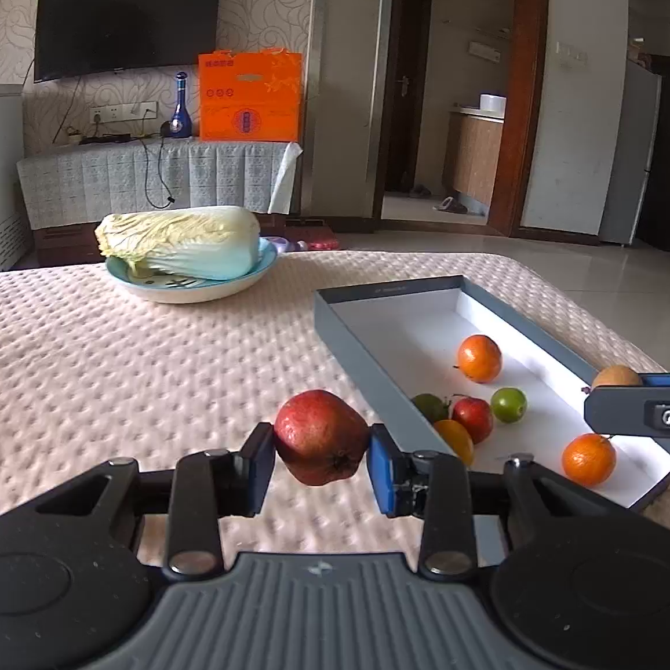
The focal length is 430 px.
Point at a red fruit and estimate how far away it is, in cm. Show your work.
Pixel: (321, 436)
Edge pixels: (285, 404), (354, 473)
Span in pixels = sqrt((354 - 285)^2 + (473 - 404)^2) = 98 px
True span: about 3.5 cm
Depth = focal length * true span / span in pixels = 430 * 3.5 / 98 = 15.4 cm
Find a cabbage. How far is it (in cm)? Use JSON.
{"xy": [199, 242], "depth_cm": 44.8}
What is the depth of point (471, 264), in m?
0.623
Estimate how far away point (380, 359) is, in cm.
37.0
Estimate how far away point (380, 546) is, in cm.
21.4
